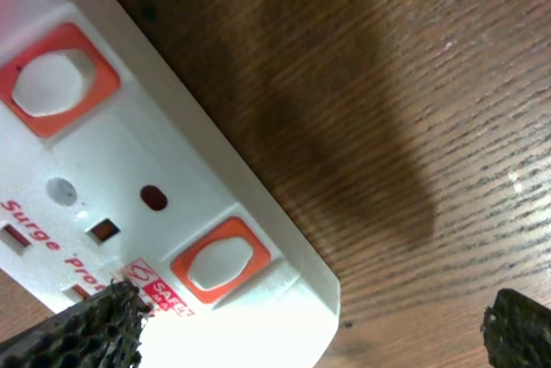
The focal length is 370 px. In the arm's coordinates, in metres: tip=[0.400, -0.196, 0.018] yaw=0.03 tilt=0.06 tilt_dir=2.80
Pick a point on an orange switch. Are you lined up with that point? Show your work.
Orange switch: pixel (59, 79)
Going straight down, the gripper lands at: (319, 281)
Error right in the image ≈ -0.053 m
Error up in the image ≈ 0.057 m
Image right, in the arm's axes = (cos(yaw), sin(yaw)) = (cos(0.03), sin(0.03)) = (1.000, 0.030)
Image up, in the arm's axes = (-sin(yaw), cos(yaw)) = (-0.030, 1.000)
Move = error right × image right + error up × image up = -0.053 × (1.000, 0.030) + 0.057 × (-0.030, 1.000) = (-0.055, 0.055) m
New position = tip + move = (0.400, -0.196) + (-0.055, 0.055) = (0.345, -0.141) m
Length of the move = √((-0.055)² + 0.055²) = 0.078 m
Lined up (within 0.02 m)? 0.078 ≥ 0.02, so no
